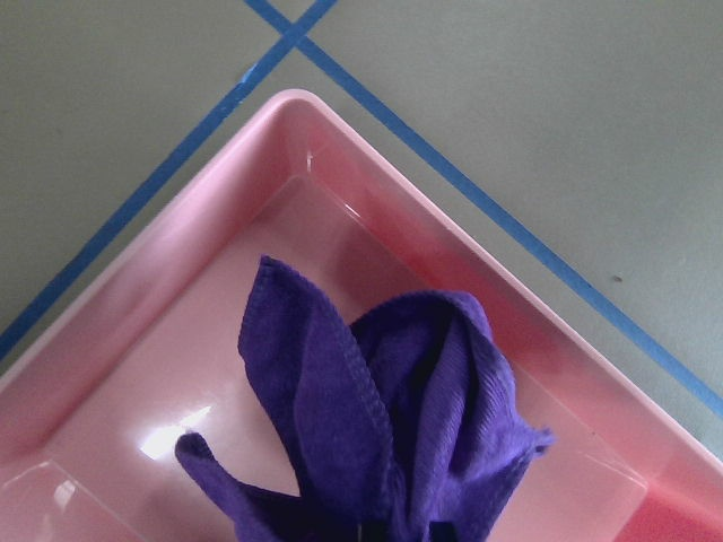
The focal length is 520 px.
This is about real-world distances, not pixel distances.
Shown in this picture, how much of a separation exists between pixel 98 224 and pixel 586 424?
32.3 centimetres

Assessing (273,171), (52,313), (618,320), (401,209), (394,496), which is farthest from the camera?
(618,320)

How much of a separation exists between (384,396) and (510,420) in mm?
43

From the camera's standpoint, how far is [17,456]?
28.0cm

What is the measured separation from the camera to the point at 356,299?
1.047ft

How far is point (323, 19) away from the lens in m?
0.330

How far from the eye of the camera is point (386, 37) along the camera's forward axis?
33.4 cm

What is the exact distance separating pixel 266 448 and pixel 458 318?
0.179 m

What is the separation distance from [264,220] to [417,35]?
154 mm

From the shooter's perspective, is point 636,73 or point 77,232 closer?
point 77,232

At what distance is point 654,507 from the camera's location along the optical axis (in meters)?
0.327

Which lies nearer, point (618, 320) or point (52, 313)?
point (52, 313)

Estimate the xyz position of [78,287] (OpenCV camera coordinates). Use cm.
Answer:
(-16.7, 1.1, 30.7)

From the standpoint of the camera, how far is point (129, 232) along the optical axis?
0.311 m

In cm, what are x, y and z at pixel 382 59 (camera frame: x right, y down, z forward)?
(1.2, -13.4, 33.2)

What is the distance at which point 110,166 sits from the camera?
31.3cm

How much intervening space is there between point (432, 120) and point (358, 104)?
0.048 m

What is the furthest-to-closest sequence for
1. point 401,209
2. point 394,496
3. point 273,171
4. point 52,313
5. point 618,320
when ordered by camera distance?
point 618,320, point 52,313, point 273,171, point 401,209, point 394,496

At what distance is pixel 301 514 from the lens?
6.94 inches

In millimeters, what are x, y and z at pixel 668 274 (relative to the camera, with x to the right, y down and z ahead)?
(201, 4, 344)

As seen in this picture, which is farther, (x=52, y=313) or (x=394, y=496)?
(x=52, y=313)

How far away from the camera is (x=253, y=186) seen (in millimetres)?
274

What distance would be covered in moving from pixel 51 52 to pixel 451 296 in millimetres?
289
